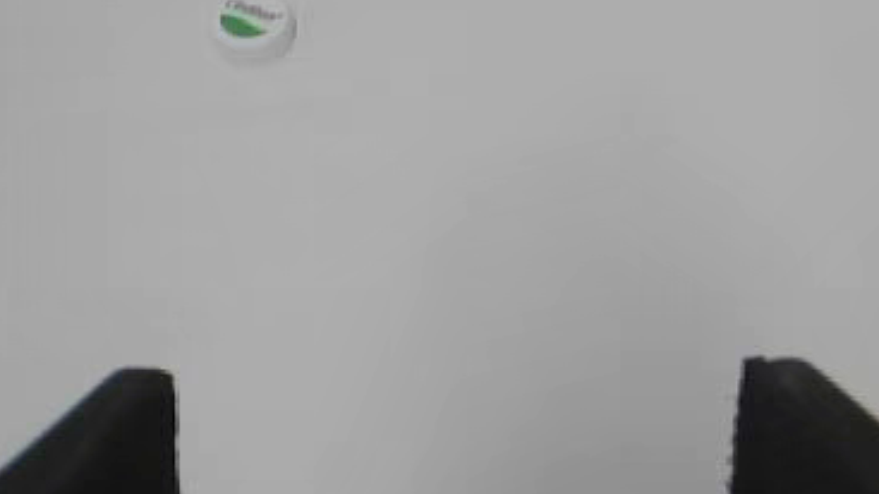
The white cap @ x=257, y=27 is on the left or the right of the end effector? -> left
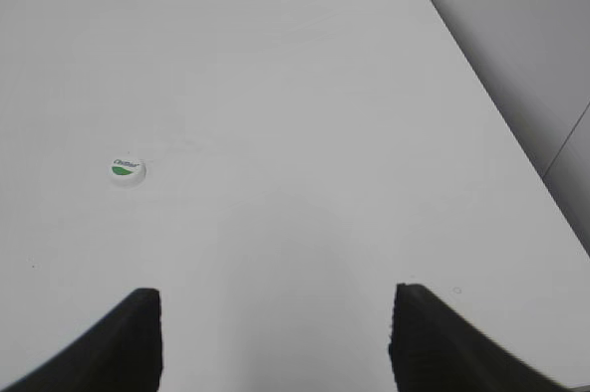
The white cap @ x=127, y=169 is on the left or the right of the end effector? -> left
